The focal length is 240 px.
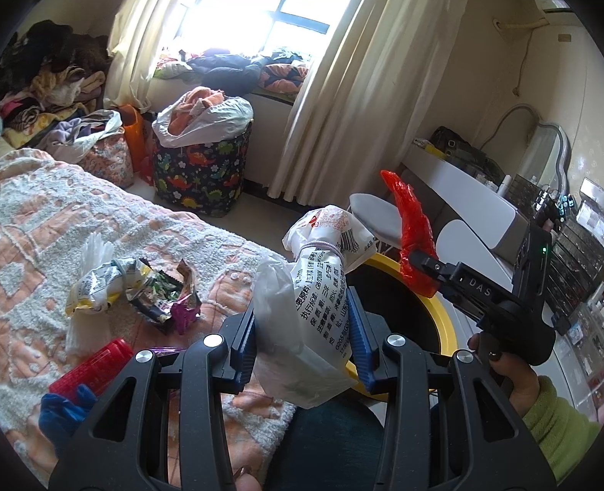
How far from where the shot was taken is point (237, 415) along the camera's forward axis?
0.159 m

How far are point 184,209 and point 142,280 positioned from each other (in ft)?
3.553

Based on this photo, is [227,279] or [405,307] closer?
[227,279]

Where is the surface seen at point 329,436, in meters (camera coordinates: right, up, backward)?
(0.025, -0.179, -0.167)

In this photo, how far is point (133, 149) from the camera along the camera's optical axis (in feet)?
3.615

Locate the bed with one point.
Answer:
(53, 211)

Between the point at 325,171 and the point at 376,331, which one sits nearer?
the point at 376,331

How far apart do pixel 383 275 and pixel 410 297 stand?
6.7 centimetres

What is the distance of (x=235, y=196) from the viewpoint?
125.4cm

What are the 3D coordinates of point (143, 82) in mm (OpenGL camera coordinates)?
(-1047, 1062, -1000)

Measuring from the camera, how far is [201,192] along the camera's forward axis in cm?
107.6

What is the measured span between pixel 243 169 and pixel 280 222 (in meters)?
0.381

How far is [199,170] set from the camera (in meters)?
0.990

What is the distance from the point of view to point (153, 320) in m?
0.170

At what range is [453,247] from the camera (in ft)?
2.228

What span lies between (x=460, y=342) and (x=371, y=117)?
114.0 cm

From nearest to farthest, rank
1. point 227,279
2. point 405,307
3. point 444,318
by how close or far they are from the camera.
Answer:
point 227,279 < point 444,318 < point 405,307

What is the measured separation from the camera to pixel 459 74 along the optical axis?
895mm
